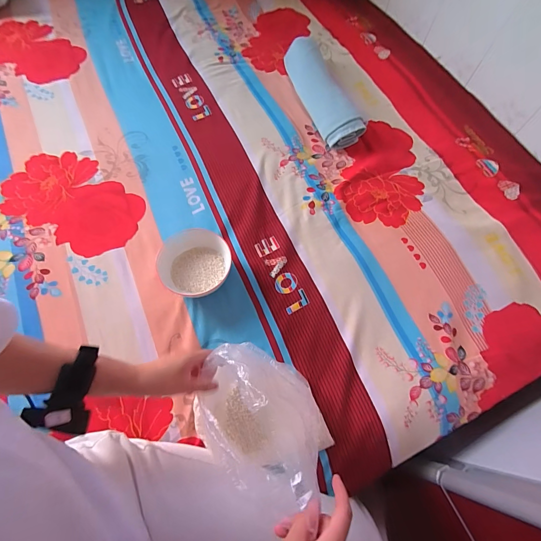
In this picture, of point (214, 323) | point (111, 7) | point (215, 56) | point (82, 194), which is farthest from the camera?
point (111, 7)

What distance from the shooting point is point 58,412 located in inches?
14.15

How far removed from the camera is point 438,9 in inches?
34.77

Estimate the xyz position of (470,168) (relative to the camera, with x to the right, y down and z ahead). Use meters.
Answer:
(0.514, -0.261, 0.793)

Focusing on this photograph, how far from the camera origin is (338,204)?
0.723 meters

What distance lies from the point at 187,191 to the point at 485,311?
701 millimetres

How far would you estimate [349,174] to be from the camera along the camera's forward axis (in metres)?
0.770

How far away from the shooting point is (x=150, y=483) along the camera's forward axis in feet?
1.280

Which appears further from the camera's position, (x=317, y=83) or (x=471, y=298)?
(x=317, y=83)

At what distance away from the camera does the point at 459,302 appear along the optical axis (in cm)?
64.2

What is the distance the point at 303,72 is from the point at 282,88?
2.79 inches

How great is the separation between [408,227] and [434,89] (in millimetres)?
490

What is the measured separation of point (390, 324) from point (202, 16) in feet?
3.681

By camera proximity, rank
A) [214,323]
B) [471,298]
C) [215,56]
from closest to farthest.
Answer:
[214,323]
[471,298]
[215,56]

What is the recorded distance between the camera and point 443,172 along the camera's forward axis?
0.777 m

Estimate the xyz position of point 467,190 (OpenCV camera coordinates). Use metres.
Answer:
(0.494, -0.201, 0.773)

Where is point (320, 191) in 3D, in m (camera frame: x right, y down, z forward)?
(0.120, -0.188, 0.736)

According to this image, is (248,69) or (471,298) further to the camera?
(248,69)

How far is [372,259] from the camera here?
0.678 metres

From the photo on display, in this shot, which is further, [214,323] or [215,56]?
[215,56]

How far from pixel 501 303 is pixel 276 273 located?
474mm

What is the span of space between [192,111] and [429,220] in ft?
2.223

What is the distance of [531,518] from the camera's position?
0.331 metres
